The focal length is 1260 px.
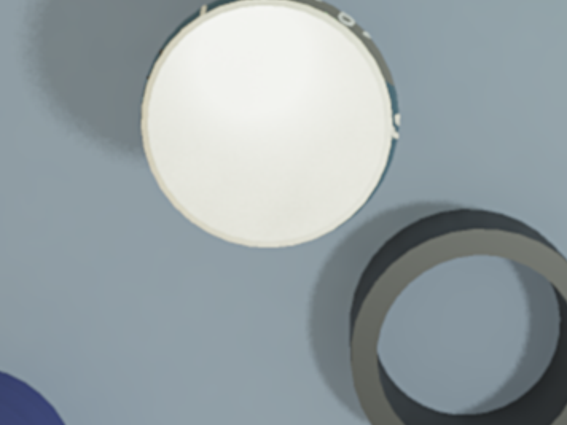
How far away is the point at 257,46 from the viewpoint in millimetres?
343

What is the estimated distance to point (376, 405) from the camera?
46.4 centimetres

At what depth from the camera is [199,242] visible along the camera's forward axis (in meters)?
0.506

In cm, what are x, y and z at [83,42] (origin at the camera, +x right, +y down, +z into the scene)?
(-7.7, -6.6, 49.5)

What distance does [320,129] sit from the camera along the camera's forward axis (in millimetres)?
346

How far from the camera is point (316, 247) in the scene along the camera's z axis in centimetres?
50.4

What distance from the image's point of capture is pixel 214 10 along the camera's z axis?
0.344 m

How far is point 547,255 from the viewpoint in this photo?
1.484 feet

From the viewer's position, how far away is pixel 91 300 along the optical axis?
0.512 m

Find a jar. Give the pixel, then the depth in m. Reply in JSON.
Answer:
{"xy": [269, 118], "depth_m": 0.346}

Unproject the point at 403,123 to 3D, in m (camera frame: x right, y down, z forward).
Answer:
(0.047, -0.035, 0.495)
